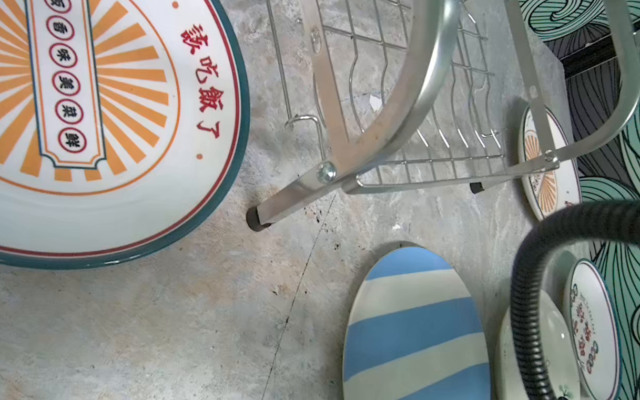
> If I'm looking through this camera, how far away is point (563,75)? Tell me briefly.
31.7 inches.
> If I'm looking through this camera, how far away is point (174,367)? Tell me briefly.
6.9 inches.
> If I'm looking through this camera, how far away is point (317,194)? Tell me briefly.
7.4 inches.
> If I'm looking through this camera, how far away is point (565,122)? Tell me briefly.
29.1 inches.
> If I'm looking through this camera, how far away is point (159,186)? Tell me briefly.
7.4 inches.
